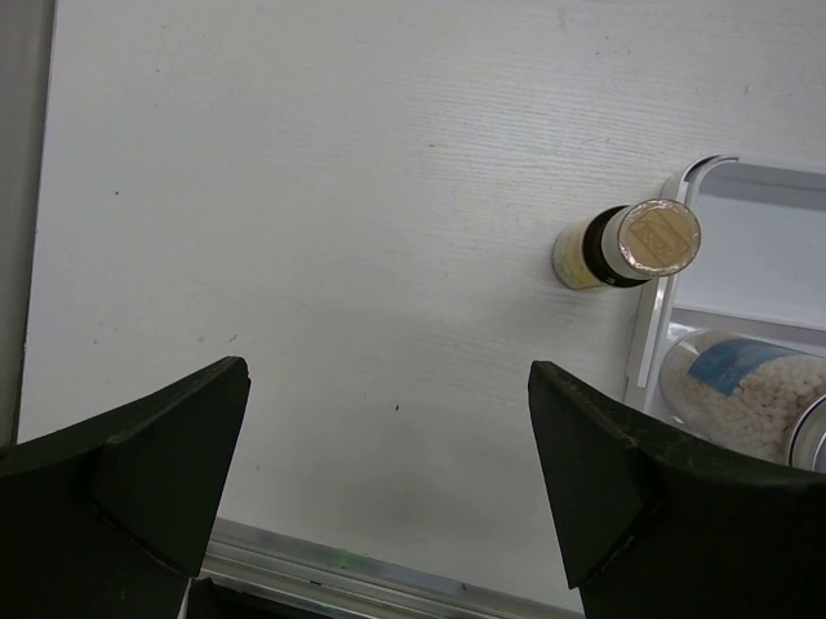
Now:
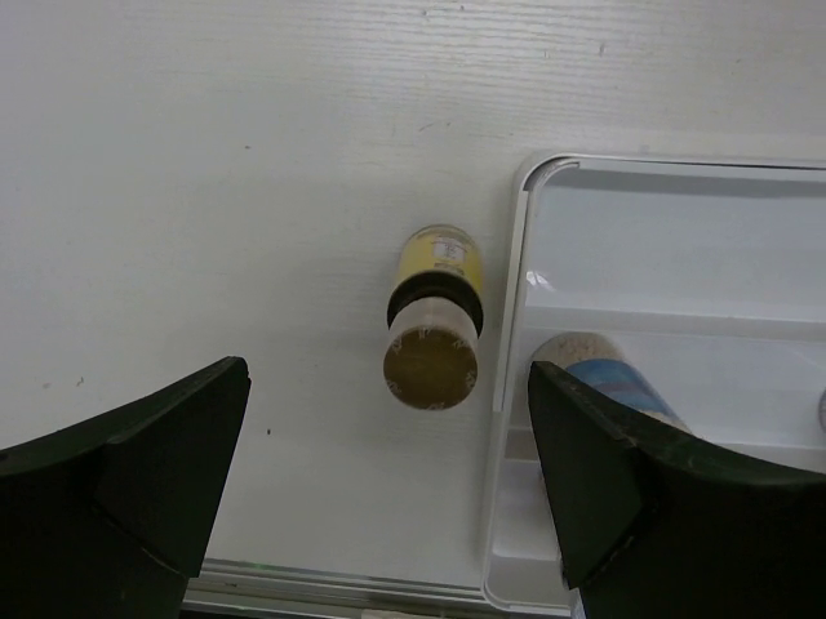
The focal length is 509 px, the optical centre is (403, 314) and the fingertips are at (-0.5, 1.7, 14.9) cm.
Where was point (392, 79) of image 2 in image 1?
[562, 100]
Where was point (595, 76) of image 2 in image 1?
[740, 111]
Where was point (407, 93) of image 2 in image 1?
[573, 113]
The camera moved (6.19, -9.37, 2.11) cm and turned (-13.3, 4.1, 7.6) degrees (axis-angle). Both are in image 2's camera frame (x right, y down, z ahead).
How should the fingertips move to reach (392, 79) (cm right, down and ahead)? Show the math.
Same point in image 1: (562, 100)
Lens distortion: small
Corrected for the turn = (562, 100) rotated by (13.3, -4.1, -7.6) degrees = (501, -71)
Disparity in y = -71 - 79 = -150 px
Pixels from centre = -71 - 314 = -385 px
Depth = (focal length * move down - pixels from centre * move ahead) / disparity = (509 * (-9.37) - (-385) * 2.11) / (-150) = (-4769.33 - (-812.35)) / (-150) = -3956.98 / (-150) = 26.4 cm
Right of the camera = (x - centre x) * depth / focal length = (392 - 403) * 26.4 / 509 = -0.6 cm
Down from the camera = (y - centre y) * depth / focal length = (79 - 314) * 26.4 / 509 = -12.2 cm
Offset = (right, down, depth) - fingertips = (-0.6, -12.2, 26.4) - (-0.5, 1.7, 14.9) = (-0.1, -13.9, 11.5) cm
Would closing now pinch that exact spot? no
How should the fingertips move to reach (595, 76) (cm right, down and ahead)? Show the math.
Same point in image 1: (740, 111)
Lens distortion: small
Corrected for the turn = (740, 111) rotated by (13.3, -4.1, -7.6) degrees = (692, -77)
Disparity in y = -77 - 76 = -153 px
Pixels from centre = -77 - 314 = -391 px
Depth = (focal length * move down - pixels from centre * move ahead) / disparity = (509 * (-9.37) - (-391) * 2.11) / (-153) = (-4769.33 - (-825.01)) / (-153) = -3944.32 / (-153) = 25.8 cm
Right of the camera: about 9.9 cm
Down from the camera: about -12.2 cm
Offset = (right, down, depth) - fingertips = (9.9, -12.2, 25.8) - (-0.5, 1.7, 14.9) = (10.4, -13.9, 10.9) cm
Would closing now pinch that exact spot? no
